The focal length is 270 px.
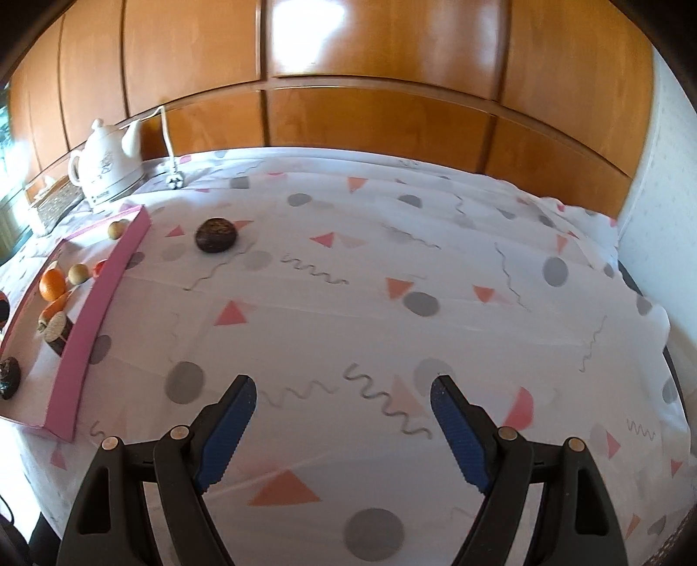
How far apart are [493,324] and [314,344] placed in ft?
0.480

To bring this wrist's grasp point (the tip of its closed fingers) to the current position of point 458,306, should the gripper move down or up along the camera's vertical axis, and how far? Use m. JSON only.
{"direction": "up", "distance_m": 0.034}

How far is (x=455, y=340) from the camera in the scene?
0.187 metres

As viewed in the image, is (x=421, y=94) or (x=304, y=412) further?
(x=421, y=94)

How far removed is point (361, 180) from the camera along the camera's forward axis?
0.309m

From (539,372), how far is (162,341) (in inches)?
11.65

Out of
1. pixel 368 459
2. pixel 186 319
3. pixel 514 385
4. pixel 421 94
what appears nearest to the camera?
pixel 368 459

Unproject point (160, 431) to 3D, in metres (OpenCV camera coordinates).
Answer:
(-0.113, 0.080, 0.124)

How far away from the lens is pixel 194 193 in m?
0.319

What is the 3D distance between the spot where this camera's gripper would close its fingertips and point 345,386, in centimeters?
3.5

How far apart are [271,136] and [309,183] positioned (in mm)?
192

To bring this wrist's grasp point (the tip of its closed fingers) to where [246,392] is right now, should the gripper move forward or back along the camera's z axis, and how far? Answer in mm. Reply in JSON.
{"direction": "back", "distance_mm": 27}

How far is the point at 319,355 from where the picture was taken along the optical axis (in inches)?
6.93

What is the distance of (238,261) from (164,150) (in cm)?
46.6

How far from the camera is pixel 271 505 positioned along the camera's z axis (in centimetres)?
10.5

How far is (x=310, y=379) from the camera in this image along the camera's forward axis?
163 millimetres

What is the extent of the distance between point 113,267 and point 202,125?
0.375m

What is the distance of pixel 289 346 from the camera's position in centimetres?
17.9

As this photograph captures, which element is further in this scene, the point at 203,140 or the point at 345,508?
the point at 203,140

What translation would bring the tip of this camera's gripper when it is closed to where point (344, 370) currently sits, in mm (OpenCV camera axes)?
(1, 7, 40)

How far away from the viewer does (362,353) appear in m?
0.178

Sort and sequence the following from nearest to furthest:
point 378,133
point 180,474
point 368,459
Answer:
1. point 180,474
2. point 368,459
3. point 378,133

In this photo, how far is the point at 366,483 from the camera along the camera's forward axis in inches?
4.63

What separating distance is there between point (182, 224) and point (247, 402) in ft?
0.918

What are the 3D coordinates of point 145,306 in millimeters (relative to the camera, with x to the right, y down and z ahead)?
(-176, 3, 192)

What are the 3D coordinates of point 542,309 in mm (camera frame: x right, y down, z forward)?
(195, 6, 209)

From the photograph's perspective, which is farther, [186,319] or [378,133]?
[378,133]
